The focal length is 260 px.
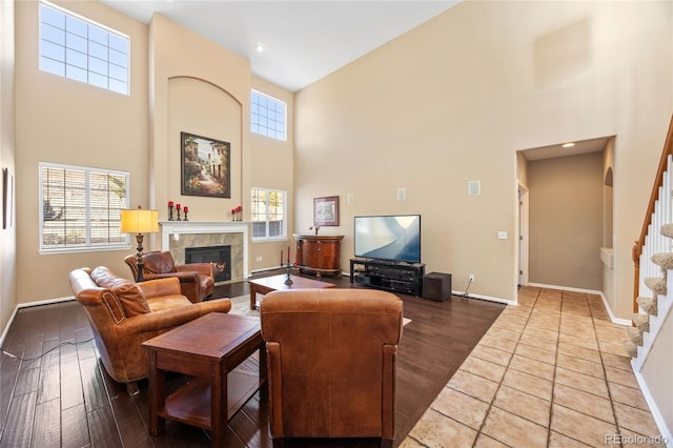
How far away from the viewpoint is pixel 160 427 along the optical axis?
1.60 m

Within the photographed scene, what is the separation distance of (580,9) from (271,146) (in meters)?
6.25

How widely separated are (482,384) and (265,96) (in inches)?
294

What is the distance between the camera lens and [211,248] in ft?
18.2

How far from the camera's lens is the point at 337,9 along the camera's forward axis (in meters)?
4.66

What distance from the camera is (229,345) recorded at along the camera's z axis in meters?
1.57

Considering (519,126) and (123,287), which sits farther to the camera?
(519,126)

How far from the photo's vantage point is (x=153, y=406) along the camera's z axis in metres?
1.58

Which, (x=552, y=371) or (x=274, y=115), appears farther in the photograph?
(x=274, y=115)

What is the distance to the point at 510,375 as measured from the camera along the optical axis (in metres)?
2.22

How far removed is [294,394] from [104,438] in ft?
3.99

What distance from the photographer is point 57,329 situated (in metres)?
3.14

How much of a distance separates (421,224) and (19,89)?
663cm

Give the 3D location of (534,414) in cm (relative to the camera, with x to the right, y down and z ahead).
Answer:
(133, 128, 178)

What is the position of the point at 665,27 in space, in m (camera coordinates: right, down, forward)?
(3.82, -2.28, 3.08)

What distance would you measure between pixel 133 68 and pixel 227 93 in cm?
167

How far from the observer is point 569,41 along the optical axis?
3660mm

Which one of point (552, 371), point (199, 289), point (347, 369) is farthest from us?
point (199, 289)

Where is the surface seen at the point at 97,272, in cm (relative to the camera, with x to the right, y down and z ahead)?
(-222, 45, 245)

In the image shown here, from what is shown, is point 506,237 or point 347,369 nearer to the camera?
point 347,369

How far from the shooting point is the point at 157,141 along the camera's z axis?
4.88 metres

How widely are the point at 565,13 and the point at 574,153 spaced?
2167mm

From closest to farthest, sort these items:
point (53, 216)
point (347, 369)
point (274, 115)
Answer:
point (347, 369)
point (53, 216)
point (274, 115)
